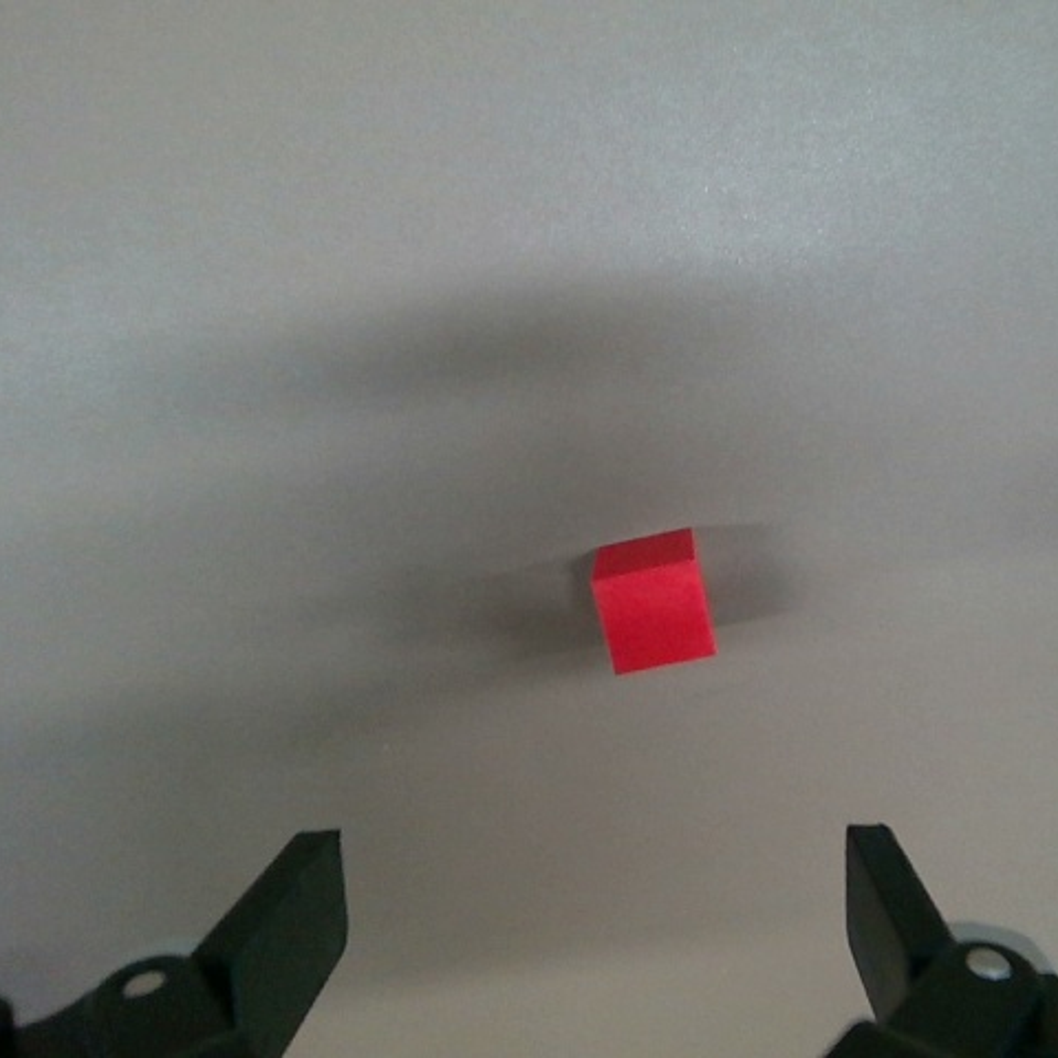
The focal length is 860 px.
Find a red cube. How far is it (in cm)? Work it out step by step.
Position in the image: (653, 600)
Edge pixels: (638, 538), (665, 665)
Size in pixels = sqrt((665 - 638)^2 + (665 - 538)^2) = 130 px
Physical size: about 4.6 cm
Distance = focal length * physical size / size in pixels = 860 * 4.6 / 130 = 30.4 cm
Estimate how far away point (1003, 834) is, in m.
0.34
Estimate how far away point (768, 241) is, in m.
0.28
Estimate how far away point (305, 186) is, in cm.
27.1
